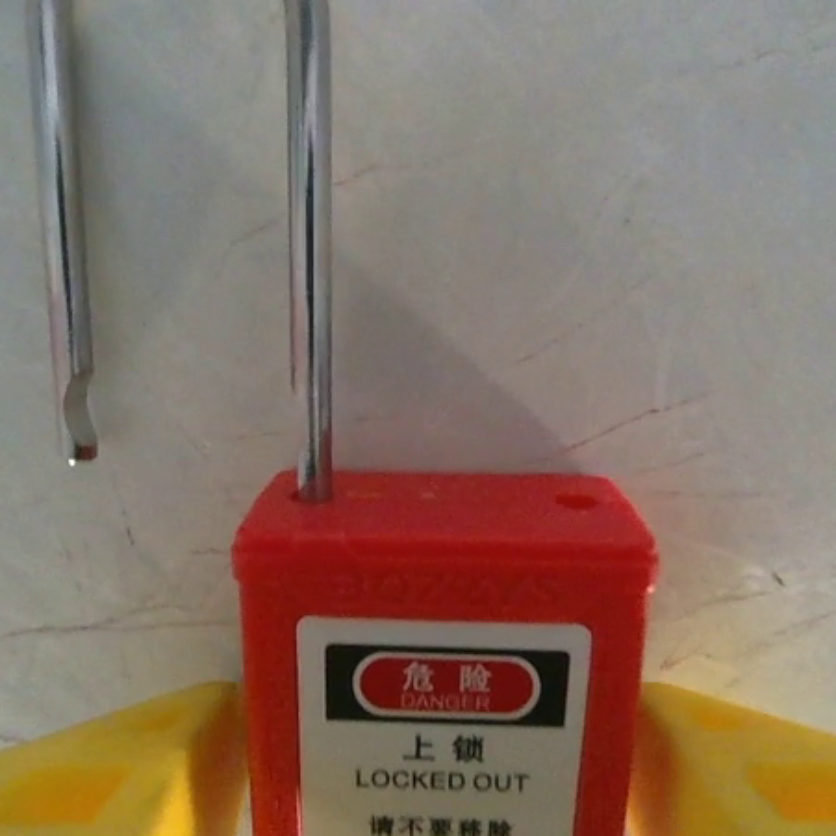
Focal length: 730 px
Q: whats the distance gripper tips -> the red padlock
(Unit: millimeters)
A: 38
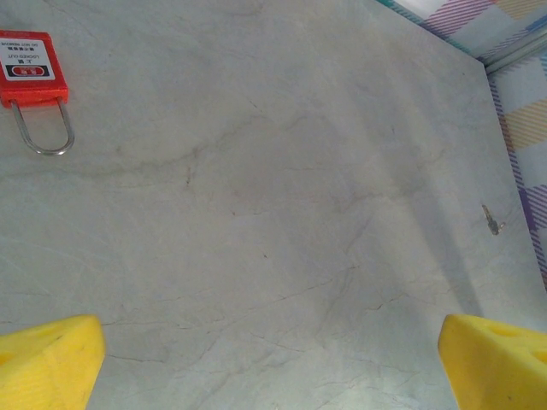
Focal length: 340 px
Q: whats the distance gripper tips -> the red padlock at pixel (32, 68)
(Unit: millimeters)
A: 240
